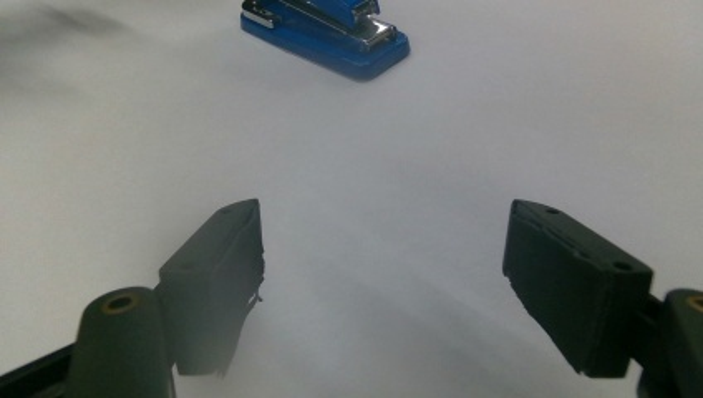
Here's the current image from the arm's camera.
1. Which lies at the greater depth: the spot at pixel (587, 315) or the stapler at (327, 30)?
The stapler at (327, 30) is more distant.
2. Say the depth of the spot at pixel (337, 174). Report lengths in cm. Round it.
Its depth is about 17 cm.
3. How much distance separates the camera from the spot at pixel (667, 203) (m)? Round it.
0.15 m from the camera.
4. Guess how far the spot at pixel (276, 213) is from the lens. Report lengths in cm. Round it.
16 cm.
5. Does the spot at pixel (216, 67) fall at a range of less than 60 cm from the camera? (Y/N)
Y
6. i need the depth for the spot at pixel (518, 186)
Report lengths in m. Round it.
The depth is 0.16 m.
